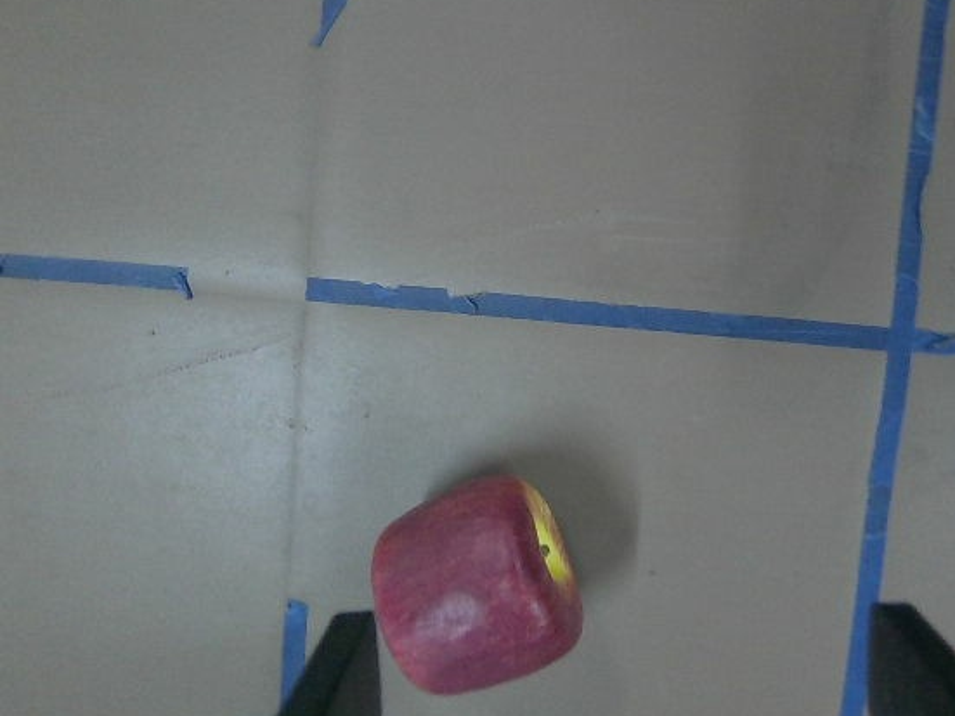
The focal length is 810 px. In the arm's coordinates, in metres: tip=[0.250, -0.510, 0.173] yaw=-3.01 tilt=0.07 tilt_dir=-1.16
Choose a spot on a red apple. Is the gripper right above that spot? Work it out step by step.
Red apple: pixel (472, 576)
Where the gripper would land: (597, 453)
Gap right in the image ≈ -0.045 m
Gap up in the image ≈ -0.030 m
Image right, in the arm's axes = (cos(yaw), sin(yaw)) = (cos(-3.01), sin(-3.01)) = (-0.991, -0.131)
Image up, in the arm's axes = (-sin(yaw), cos(yaw)) = (0.131, -0.991)
Move = gap right * image right + gap up * image up = -0.045 * (-0.991, -0.131) + (-0.030) * (0.131, -0.991) = (0.041, 0.036) m
Target = tip + move = (0.250, -0.510) + (0.041, 0.036) = (0.291, -0.474) m
Distance to move = sqrt(0.041^2 + 0.036^2) = 0.055 m
Lined up (within 0.02 m)? 0.055 >= 0.02, so no
